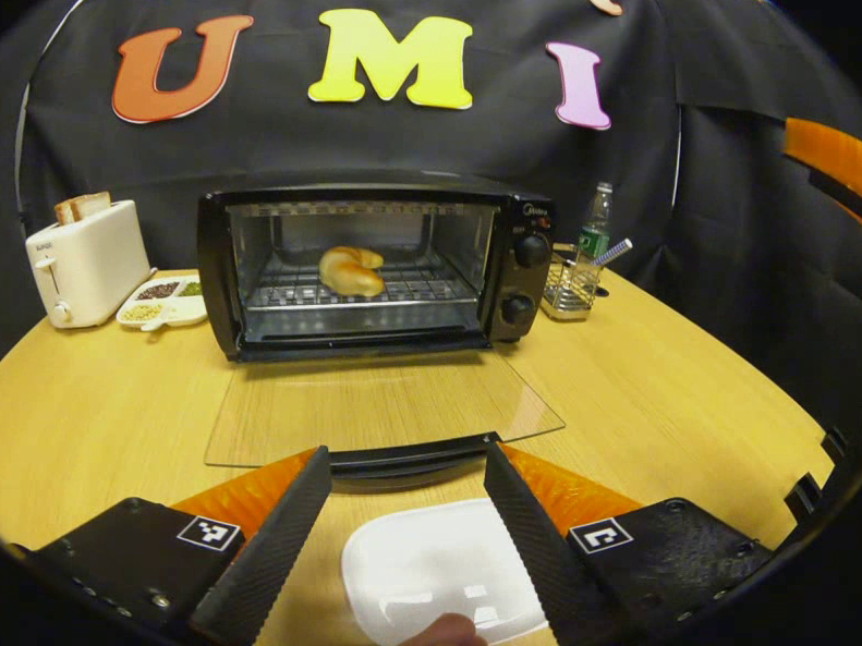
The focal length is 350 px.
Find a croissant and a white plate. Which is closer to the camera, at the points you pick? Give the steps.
Croissant: at (345, 263), depth: about 32.9 cm
White plate: at (433, 562), depth: about 14.9 cm
Comparison: 14.9 < 32.9
Answer: white plate
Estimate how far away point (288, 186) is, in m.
0.241
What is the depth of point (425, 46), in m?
0.523
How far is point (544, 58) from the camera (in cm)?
56.7
